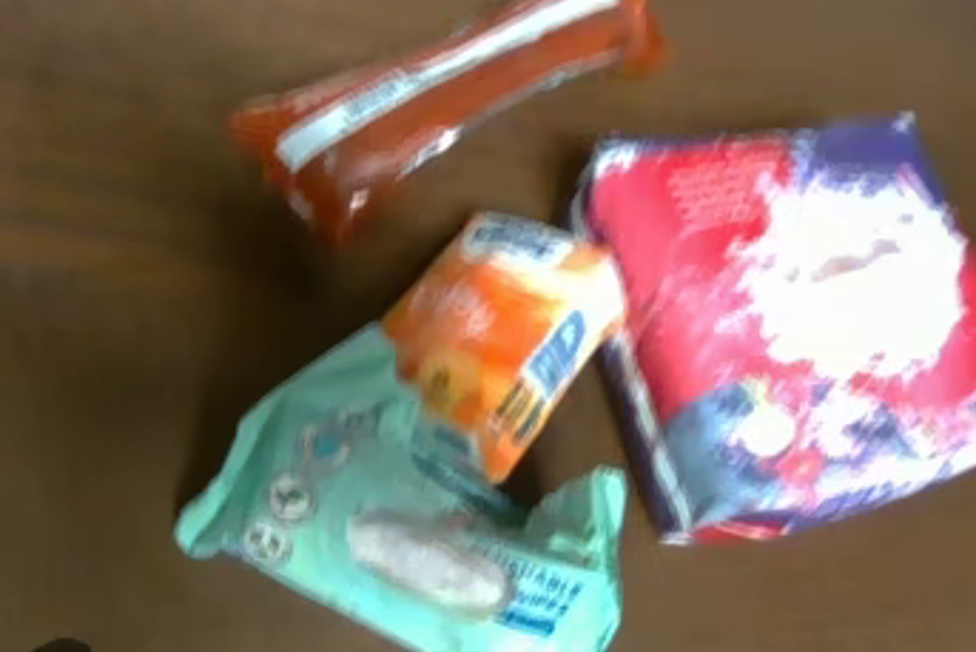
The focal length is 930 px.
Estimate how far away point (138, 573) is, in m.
0.243
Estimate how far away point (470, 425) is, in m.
0.245
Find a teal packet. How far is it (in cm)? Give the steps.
Position in the image: (479, 579)
Opposite edges: (242, 419), (618, 607)
Size in the image = sqrt((618 - 242)^2 + (607 - 419)^2) = 420 px
Real size: about 10.8 cm
Distance = focal length * real size / size in the image = 930 * 10.8 / 420 = 23.9 cm
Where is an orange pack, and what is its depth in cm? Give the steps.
Position in the image: (510, 311)
Opposite edges: (426, 277), (567, 382)
Size in the image = sqrt((567 - 426)^2 + (382 - 277)^2) = 176 px
Real size: about 5.0 cm
Distance = focal length * real size / size in the image = 930 * 5.0 / 176 = 26.4 cm
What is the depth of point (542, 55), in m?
0.315
